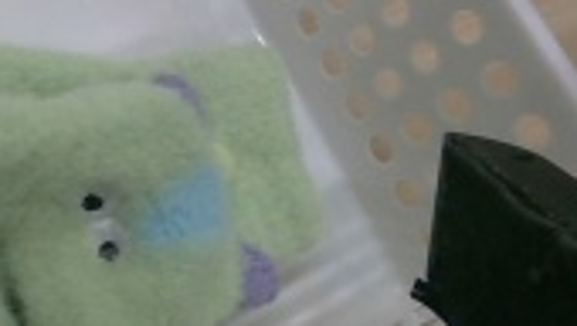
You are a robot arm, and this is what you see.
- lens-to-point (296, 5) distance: 234 mm
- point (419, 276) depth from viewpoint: 236 mm
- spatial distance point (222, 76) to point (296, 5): 55 mm
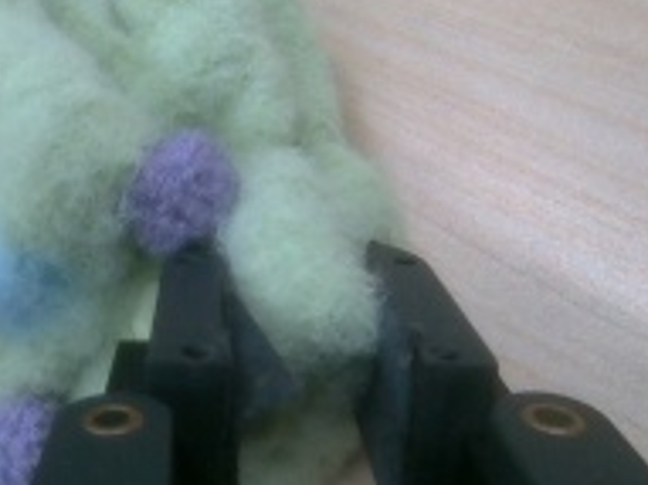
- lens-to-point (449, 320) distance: 84 mm
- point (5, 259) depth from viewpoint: 97 mm
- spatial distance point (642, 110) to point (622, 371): 43 mm
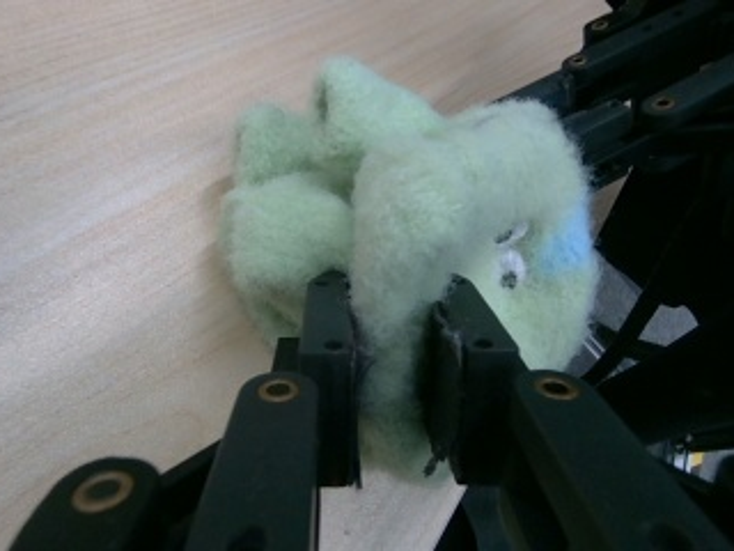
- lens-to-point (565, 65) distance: 159 mm
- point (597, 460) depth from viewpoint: 55 mm
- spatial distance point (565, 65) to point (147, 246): 136 mm
